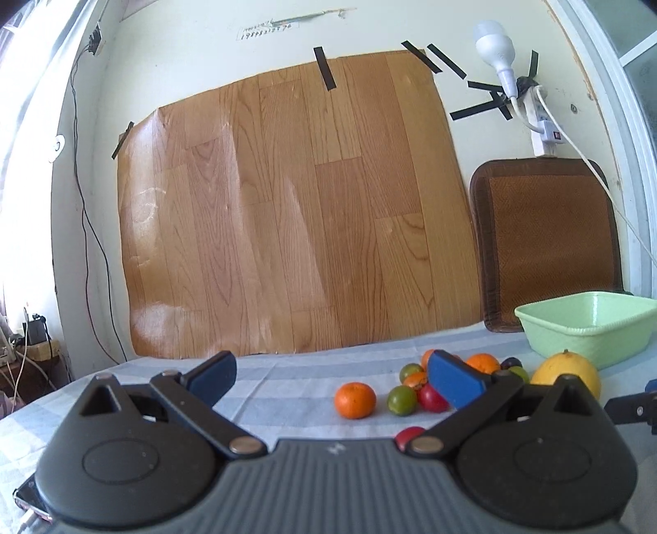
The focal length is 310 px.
- Need to know if the surface at 121,258 is further from the camera than the surface at 338,39. Reply YES or NO.
- YES.
- camera to the surface at 521,242 distance pls
- ~49.0 cm.
- Give the 3D distance separating the surface at 338,39 and the surface at 254,173.
- ~35.7 cm.
- i need the depth for the surface at 189,101
- ~54.1 cm.
- Find the depth of the surface at 445,67.
- ~49.1 cm.
- Where along the depth axis is the surface at 388,324, counting from the camera?
- ~55.1 cm.
